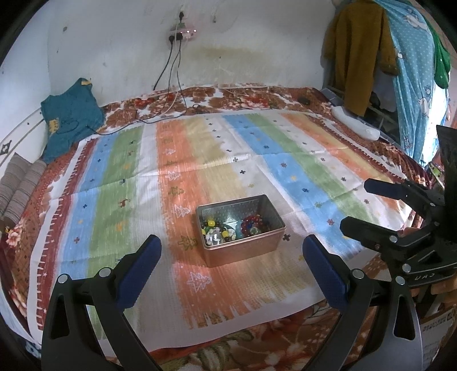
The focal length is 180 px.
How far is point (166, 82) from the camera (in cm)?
90.8
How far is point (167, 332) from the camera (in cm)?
17.5
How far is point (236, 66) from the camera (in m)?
0.97
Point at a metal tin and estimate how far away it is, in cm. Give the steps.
Position in the image: (234, 210)
Opposite edges: (236, 199), (246, 258)
Apparent span = √((246 - 236)² + (258 - 199)²) = 60 px
Physical span ≈ 11.2 cm
Depth = focal length × physical span / apparent span = 180 × 11.2 / 60 = 33.6 cm
